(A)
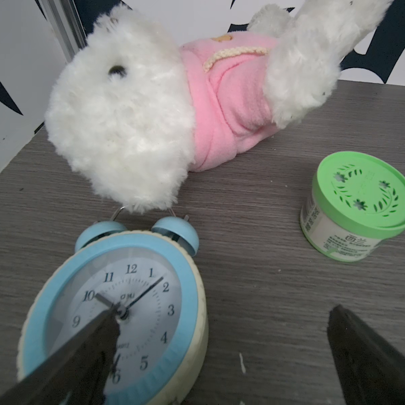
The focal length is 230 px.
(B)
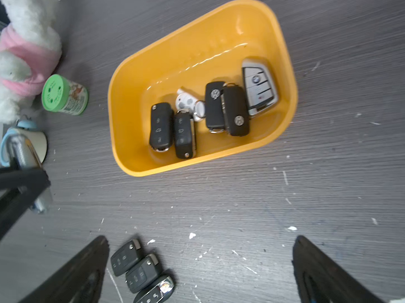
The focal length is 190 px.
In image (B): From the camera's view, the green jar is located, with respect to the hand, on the left.
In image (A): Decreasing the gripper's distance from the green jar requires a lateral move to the right.
